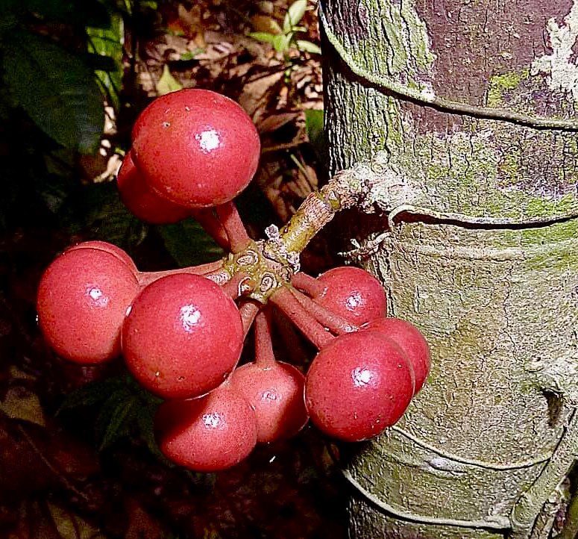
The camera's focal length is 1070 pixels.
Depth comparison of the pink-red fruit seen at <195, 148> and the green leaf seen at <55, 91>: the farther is the green leaf.
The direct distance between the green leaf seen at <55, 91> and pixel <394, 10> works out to 229 millimeters.
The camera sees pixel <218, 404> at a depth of 207 millimeters.
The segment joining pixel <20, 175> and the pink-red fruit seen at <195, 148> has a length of 340 millimeters.
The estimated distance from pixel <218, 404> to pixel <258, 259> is 29 millimeters.
